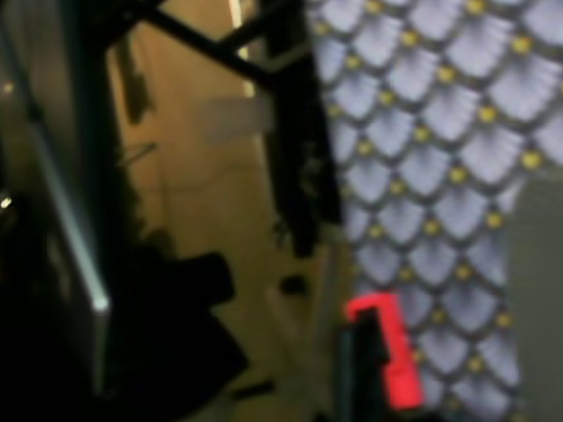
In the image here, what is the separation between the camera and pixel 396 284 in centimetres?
35.0

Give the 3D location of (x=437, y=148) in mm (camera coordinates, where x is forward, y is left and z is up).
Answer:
(311, -64, 25)

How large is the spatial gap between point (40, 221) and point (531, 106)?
463 mm

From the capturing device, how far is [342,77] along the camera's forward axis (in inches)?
14.41

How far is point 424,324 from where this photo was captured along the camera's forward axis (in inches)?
13.12

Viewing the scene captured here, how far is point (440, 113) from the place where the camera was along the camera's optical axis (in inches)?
12.06

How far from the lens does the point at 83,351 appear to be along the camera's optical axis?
53.2cm

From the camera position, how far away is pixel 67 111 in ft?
1.724

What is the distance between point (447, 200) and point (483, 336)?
5.8 cm

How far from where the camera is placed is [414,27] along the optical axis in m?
0.313

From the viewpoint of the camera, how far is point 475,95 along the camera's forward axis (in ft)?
0.947

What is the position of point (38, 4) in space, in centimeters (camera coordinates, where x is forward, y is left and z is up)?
(55.4, 18.5, 15.6)

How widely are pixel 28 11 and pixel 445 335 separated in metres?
0.434

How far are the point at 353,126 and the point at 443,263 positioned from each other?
0.085 m

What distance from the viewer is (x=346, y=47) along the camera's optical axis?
0.359 metres

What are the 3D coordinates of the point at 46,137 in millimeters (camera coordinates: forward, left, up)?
(576, 188, 58)
